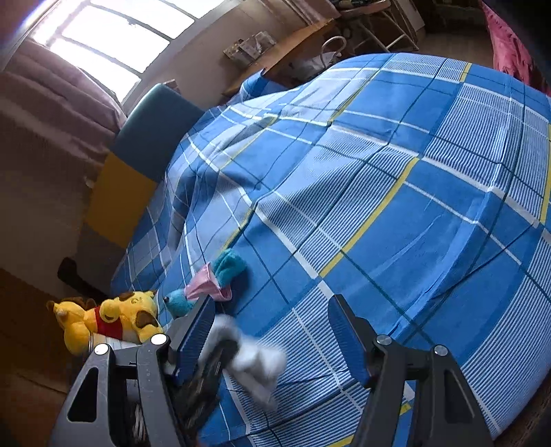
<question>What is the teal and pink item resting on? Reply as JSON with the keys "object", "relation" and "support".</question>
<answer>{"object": "teal and pink item", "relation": "on", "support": "blue plaid bedding"}</answer>
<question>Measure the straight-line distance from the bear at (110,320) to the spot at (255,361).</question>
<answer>approx 33 cm</answer>
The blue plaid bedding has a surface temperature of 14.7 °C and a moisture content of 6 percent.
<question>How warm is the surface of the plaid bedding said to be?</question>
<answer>14.7 °C</answer>
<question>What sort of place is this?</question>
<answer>It looks like a bedroom, with a bed near a window.</answer>
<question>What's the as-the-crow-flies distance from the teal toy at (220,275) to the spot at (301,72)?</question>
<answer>Estimated: 85 cm.</answer>
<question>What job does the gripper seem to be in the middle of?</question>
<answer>Handling or tidying soft toys</answer>
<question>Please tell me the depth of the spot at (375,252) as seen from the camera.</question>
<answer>The camera is 18 cm from the spot at (375,252).</answer>
